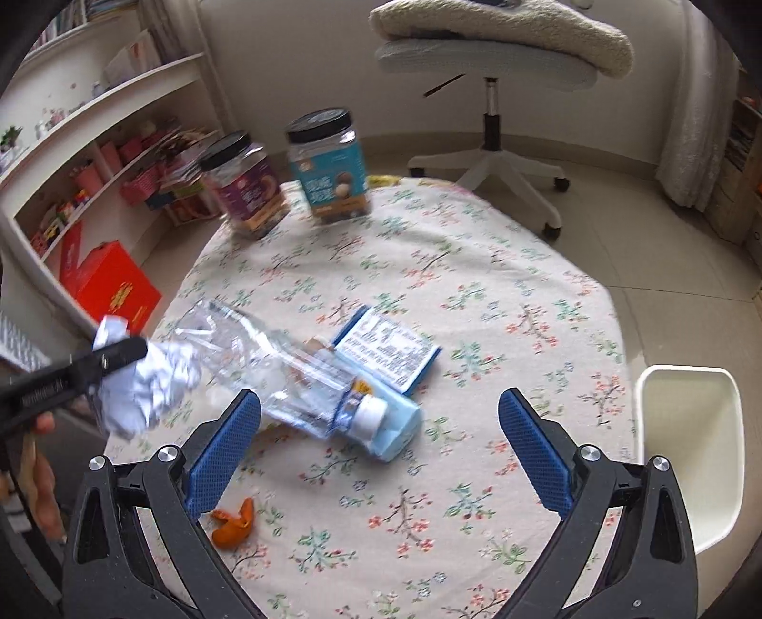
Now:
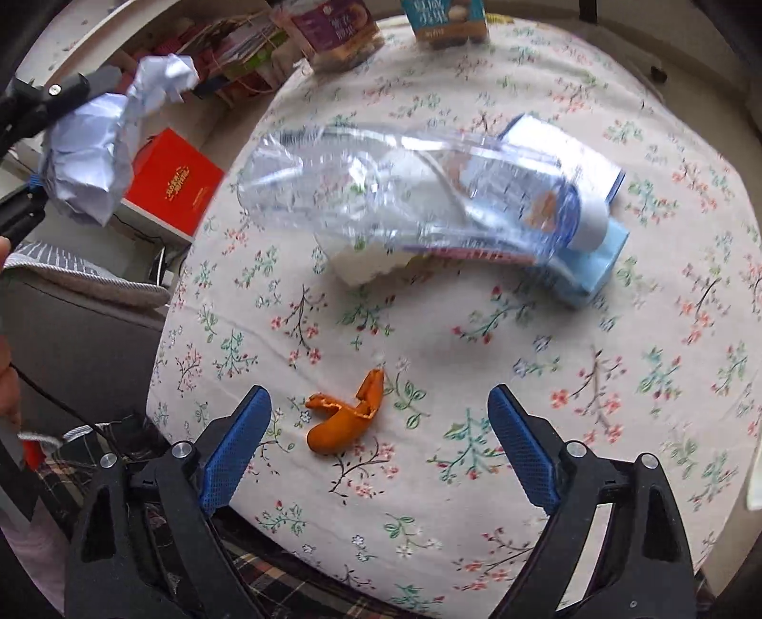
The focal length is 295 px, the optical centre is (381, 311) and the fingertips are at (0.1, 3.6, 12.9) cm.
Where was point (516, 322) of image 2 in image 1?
[342, 471]
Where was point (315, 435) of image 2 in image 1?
[217, 535]
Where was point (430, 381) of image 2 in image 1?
[287, 507]
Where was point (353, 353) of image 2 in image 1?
[238, 485]
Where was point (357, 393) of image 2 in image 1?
[239, 511]
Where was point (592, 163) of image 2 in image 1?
[409, 348]
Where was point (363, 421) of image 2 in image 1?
[242, 529]
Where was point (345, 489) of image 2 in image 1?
[238, 573]
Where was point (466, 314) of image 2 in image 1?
[309, 465]
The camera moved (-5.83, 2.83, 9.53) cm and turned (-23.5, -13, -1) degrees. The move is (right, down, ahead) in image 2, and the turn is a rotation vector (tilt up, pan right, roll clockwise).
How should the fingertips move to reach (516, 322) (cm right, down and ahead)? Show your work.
In image 1: (342, 471)
Lens distortion: too large to triangulate
Depth ≈ 15.8 cm
Right of the camera ≈ 7.8 cm
Down from the camera ≈ 0.6 cm
From the fingertips = (right, down, depth) - fingertips = (7.8, 0.6, 15.8) - (0.1, 3.6, 12.9) = (7.7, -3.0, 2.9) cm
Between the fingers? no
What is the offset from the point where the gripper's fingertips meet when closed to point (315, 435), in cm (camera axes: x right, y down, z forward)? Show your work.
In image 1: (217, 535)
Lens distortion: too large to triangulate
Depth ≈ 16.7 cm
Right of the camera ≈ -4.0 cm
Down from the camera ≈ 7.7 cm
From the fingertips = (right, down, depth) - fingertips = (-4.0, 7.7, 16.7) - (0.1, 3.6, 12.9) = (-4.1, 4.1, 3.8) cm
Between the fingers? no
